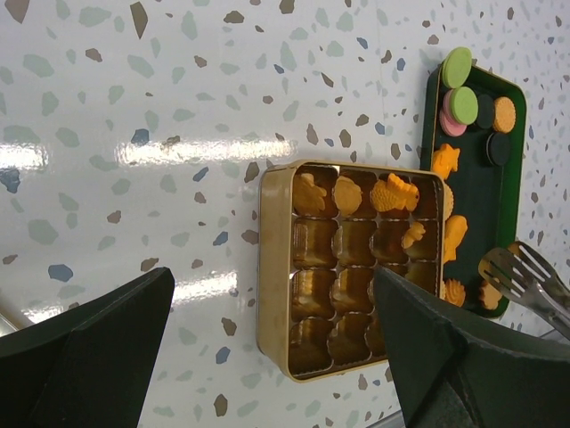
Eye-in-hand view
Q: The tin seen at (x=276, y=267) — how far ahead of the fingertips along the approach axis, in meters? Number only.
A: 0.077
